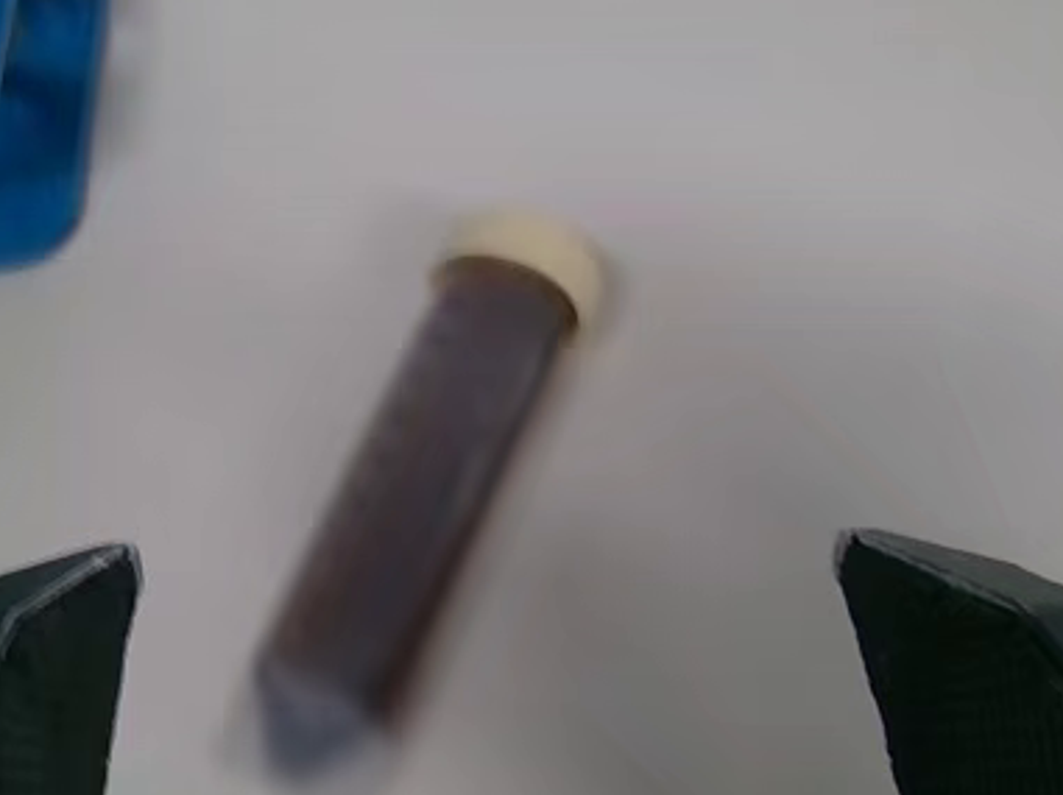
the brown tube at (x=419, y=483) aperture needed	3 centimeters
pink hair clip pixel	no pink hair clip visible
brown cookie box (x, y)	not in this picture
